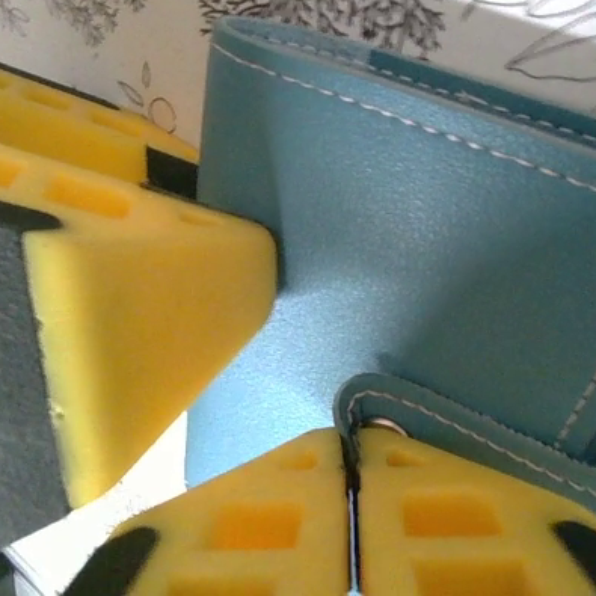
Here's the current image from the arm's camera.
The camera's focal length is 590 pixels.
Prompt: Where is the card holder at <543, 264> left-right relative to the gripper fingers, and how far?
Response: My estimate is 2.3 cm to the right.

